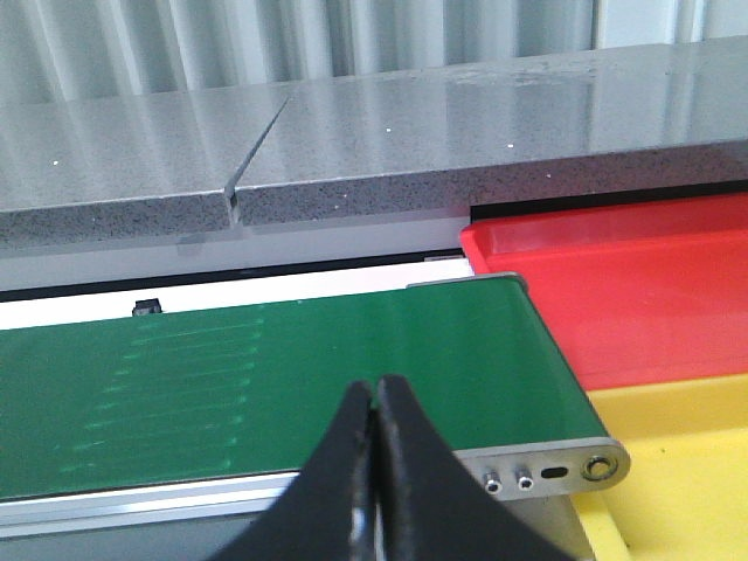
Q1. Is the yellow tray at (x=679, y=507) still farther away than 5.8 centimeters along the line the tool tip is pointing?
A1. yes

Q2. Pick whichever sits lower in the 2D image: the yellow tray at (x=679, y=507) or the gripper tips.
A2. the yellow tray at (x=679, y=507)

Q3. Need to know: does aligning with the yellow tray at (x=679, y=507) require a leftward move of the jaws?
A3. no

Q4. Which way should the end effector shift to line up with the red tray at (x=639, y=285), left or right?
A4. right

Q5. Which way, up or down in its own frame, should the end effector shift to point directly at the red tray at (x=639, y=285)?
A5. down

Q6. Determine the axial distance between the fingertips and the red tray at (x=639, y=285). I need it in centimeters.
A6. 35.5 centimeters

